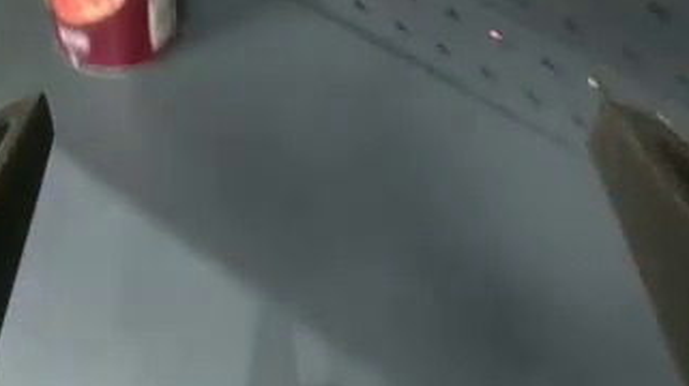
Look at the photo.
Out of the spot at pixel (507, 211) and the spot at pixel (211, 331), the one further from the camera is the spot at pixel (507, 211).
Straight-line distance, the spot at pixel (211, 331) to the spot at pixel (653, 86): 22.5 centimetres.
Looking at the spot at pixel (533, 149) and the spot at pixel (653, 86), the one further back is the spot at pixel (533, 149).
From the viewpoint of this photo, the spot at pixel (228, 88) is 37.6 centimetres away.
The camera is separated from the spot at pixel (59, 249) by 31.5 centimetres.
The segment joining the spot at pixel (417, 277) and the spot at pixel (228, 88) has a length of 14.2 centimetres.
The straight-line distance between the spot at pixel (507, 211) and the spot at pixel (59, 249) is 21.5 centimetres.
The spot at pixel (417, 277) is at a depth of 33.2 centimetres.
